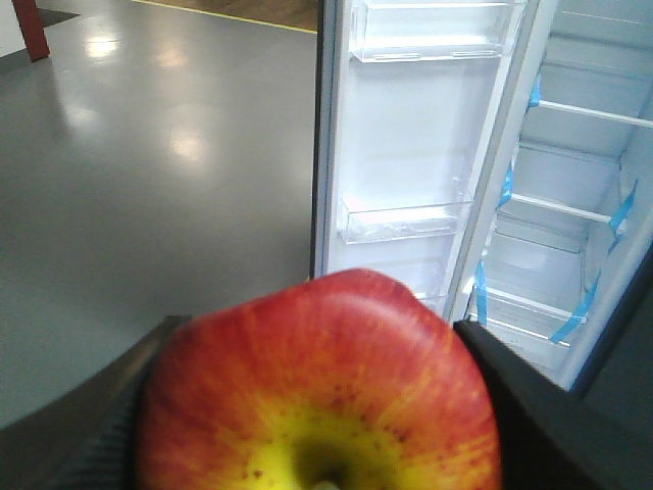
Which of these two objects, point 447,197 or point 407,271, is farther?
point 407,271

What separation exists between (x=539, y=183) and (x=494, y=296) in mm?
423

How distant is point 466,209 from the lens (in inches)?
42.95

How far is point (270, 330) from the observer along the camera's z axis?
0.282 feet

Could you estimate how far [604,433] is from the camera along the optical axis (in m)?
0.074

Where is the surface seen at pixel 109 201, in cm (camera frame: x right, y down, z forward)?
(-96.0, -12.3, 227.0)

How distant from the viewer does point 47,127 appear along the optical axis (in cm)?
280.0

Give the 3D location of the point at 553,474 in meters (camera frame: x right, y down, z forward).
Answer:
(0.032, 0.034, 0.071)

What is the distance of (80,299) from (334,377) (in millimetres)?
1937

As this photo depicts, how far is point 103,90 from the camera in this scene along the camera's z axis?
321.7cm

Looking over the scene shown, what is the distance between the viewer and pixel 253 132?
9.347 ft

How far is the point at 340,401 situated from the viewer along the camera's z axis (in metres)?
0.082

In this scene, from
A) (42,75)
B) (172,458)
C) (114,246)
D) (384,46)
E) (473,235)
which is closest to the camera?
(172,458)

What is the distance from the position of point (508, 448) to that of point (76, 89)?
363.5cm

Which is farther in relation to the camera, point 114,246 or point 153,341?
point 114,246

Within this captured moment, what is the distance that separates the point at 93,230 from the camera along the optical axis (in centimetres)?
211.1

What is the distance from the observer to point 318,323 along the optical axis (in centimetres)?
8.6

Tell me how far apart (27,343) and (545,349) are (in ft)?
5.251

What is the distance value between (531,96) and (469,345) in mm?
1178

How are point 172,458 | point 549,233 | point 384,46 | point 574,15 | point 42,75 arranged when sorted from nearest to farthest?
1. point 172,458
2. point 384,46
3. point 574,15
4. point 549,233
5. point 42,75

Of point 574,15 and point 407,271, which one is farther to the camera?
point 574,15

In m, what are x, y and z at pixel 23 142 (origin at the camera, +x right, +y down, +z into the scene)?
(-1.569, -0.454, 2.659)

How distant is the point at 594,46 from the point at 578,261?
0.626 m
